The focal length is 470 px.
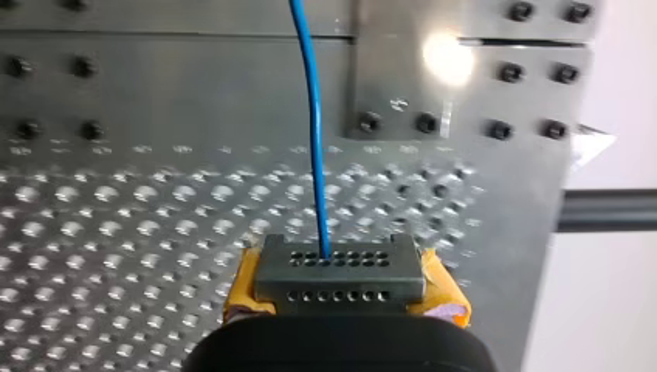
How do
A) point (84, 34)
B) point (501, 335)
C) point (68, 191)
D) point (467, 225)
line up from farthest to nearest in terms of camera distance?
point (501, 335) > point (467, 225) > point (68, 191) > point (84, 34)

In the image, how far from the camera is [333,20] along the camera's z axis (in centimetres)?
22.7

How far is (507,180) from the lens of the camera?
264mm

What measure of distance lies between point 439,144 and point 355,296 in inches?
6.26

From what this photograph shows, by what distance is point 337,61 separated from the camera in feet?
0.768

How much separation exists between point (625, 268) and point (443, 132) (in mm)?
200

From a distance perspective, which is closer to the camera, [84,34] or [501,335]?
[84,34]

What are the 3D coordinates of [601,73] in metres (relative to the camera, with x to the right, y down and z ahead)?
(0.161, -0.074, 0.277)

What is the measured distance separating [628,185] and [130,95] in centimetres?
31.3

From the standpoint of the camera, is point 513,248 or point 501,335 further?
point 501,335

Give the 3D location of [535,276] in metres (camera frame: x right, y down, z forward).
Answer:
(0.125, 0.047, 0.287)

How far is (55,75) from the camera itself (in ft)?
0.741

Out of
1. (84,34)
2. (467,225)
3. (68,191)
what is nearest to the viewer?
(84,34)

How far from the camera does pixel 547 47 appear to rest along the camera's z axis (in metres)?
0.239

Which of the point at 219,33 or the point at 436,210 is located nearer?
the point at 219,33

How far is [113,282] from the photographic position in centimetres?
26.6

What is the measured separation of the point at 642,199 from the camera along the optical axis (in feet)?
1.024

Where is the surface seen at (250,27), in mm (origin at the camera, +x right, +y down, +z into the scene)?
(-39, -83, 226)

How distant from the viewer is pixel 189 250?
0.264 meters

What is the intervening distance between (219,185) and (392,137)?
0.316 ft

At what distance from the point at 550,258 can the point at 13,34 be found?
34.4 centimetres

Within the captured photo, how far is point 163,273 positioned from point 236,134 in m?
0.093

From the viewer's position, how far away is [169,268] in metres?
0.266
